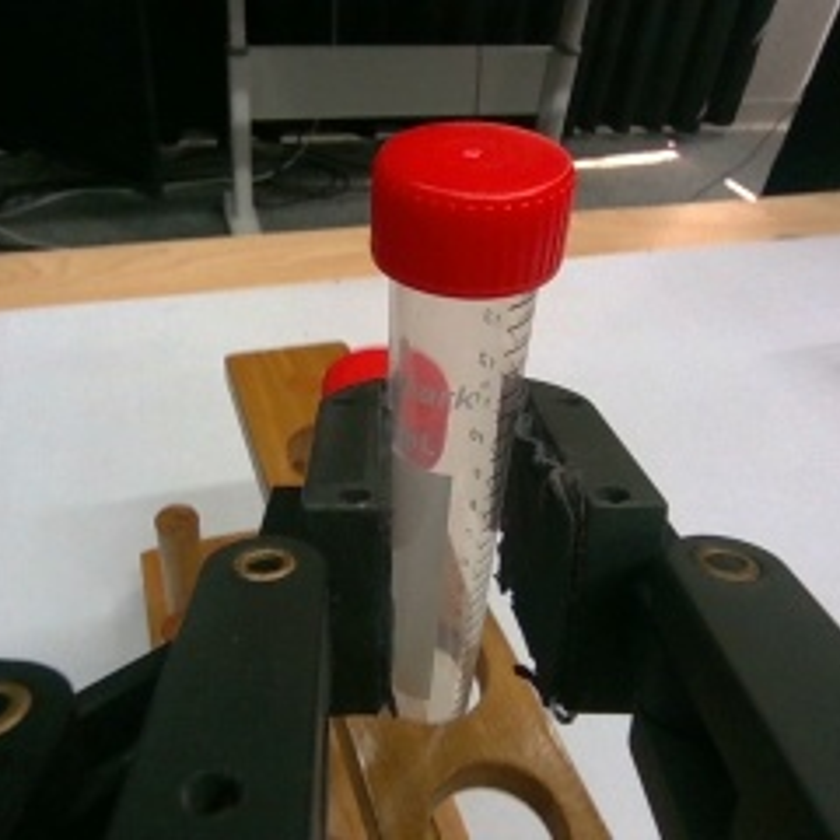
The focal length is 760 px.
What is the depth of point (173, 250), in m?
0.460
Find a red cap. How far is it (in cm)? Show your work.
Location: (474, 180)
Edge pixels: (372, 210), (568, 210)
Size in the image = 568 - 372 = 196 px
Real size ≈ 1.8 cm
Distance from the camera = focal length · real size / size in the image = 760 · 1.8 / 196 = 7.0 cm
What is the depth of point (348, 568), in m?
0.079
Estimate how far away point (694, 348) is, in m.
0.386
